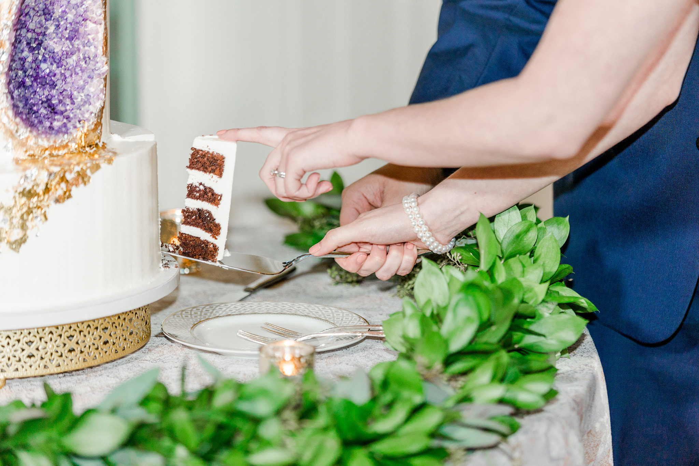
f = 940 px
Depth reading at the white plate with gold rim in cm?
92.4 cm
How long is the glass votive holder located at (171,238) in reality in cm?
7.9 cm
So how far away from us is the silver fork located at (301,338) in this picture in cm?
85.2 cm
